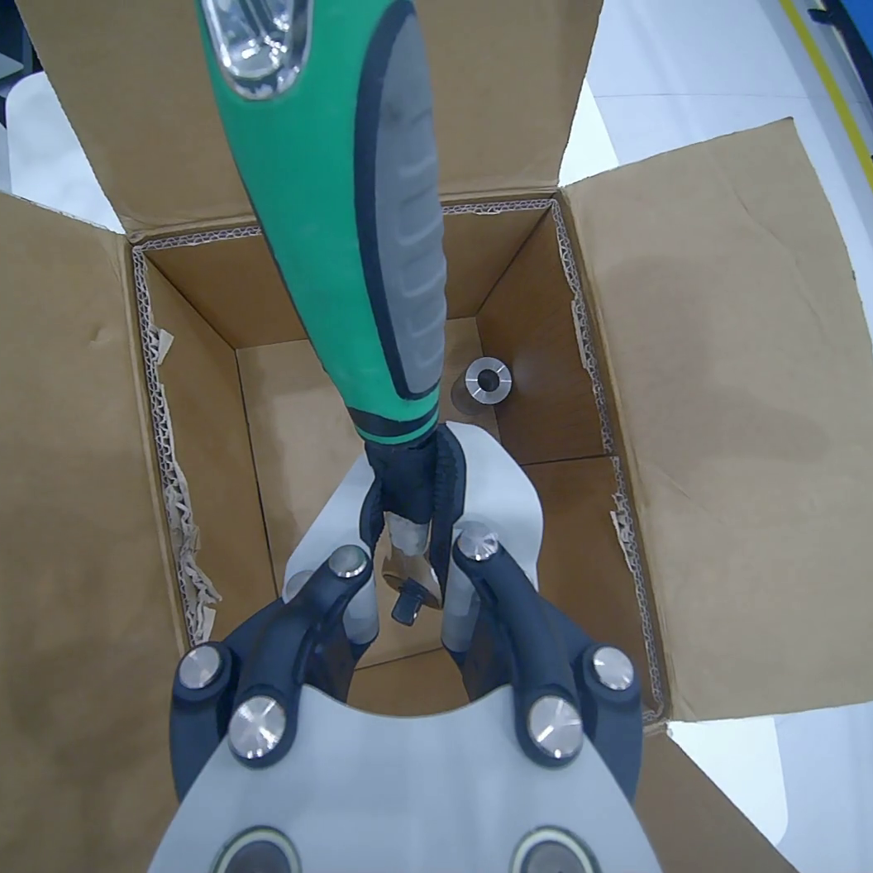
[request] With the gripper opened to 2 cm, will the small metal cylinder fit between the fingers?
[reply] no
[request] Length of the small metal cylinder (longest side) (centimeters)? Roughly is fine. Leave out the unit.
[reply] 6
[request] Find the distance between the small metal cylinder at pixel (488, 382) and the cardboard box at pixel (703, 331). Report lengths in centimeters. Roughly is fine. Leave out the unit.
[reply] 16
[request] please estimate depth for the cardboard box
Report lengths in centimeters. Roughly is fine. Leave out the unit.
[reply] 20
